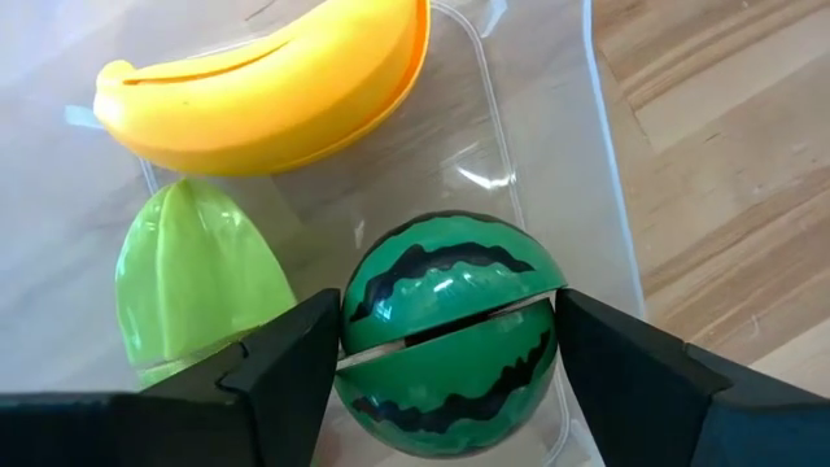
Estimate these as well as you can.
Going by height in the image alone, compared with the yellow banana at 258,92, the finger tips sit lower.
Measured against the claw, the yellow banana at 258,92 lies left.
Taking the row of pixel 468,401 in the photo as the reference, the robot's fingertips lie above it.
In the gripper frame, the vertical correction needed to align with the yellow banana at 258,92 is 5.4 centimetres up.
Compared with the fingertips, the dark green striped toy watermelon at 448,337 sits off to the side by 0.4 centimetres to the left.
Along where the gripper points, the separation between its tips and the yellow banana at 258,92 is 1.1 centimetres.
